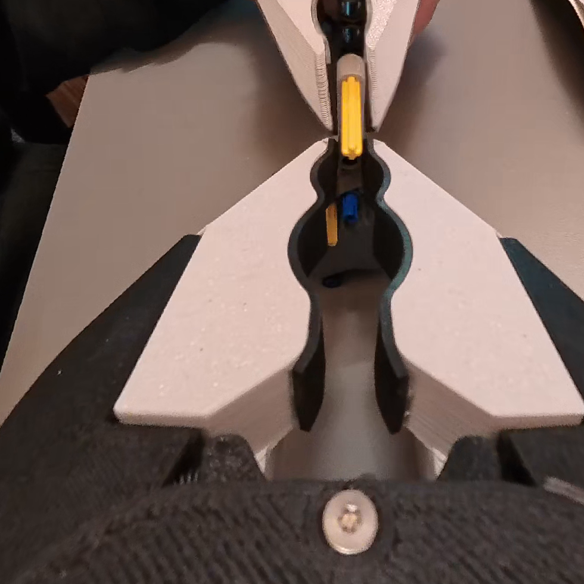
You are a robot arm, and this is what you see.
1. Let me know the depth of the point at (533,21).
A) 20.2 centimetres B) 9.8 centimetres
A
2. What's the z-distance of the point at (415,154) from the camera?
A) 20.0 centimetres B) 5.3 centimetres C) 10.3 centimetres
A
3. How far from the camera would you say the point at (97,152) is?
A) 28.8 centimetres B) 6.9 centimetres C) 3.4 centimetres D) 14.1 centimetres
A
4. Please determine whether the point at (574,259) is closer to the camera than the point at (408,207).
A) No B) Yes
A
